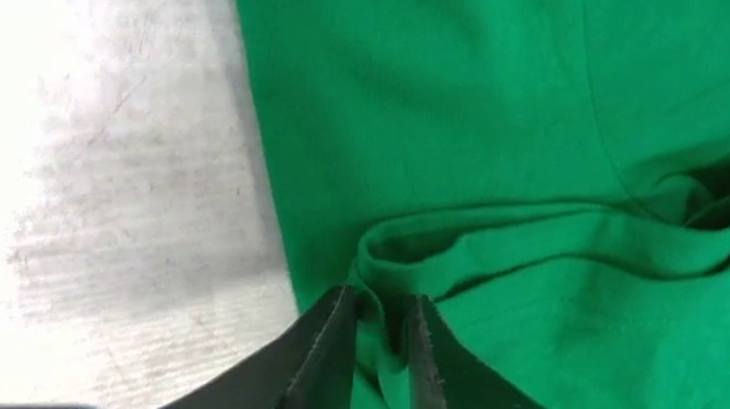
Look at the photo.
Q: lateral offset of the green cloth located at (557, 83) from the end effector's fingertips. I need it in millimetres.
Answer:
46 to the right
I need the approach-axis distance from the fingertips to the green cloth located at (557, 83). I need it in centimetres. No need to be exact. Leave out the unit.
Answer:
5
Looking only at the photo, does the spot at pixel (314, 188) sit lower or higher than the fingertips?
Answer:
higher
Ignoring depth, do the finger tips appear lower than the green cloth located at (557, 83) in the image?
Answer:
yes
